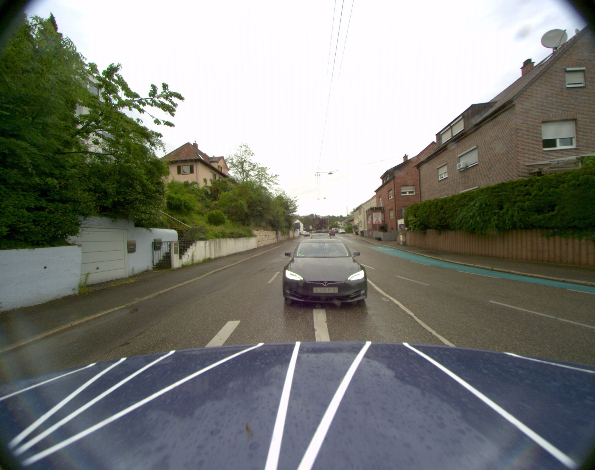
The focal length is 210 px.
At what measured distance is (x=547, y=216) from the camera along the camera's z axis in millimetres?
9222

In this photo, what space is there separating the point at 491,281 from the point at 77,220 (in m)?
13.9

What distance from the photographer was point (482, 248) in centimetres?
1209

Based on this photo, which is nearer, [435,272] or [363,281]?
[363,281]

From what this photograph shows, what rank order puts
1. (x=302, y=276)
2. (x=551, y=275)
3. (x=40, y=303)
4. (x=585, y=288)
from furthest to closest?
(x=551, y=275) → (x=585, y=288) → (x=40, y=303) → (x=302, y=276)

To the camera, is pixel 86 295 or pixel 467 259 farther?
pixel 467 259

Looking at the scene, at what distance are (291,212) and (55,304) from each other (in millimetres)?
44868

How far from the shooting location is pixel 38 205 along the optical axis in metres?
5.32

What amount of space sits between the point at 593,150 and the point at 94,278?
2513cm

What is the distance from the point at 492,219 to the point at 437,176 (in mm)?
9867

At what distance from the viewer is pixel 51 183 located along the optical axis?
560 cm

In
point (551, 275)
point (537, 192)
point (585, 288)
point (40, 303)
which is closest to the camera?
point (40, 303)

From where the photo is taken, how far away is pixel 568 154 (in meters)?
11.6

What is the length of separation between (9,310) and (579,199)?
60.7 feet

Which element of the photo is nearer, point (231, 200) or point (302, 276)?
point (302, 276)

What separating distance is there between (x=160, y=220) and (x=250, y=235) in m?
12.0

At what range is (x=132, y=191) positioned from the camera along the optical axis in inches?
348

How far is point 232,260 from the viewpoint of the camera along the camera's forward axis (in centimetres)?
1449

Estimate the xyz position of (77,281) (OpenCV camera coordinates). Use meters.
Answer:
(-6.70, 1.35, 6.32)

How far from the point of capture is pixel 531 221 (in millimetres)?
9702

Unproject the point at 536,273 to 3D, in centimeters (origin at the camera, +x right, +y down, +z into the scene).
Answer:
(936, 143, 822)

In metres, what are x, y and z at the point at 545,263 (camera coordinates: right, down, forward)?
(11.30, 1.18, 9.55)

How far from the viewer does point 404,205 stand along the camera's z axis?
28.0 meters
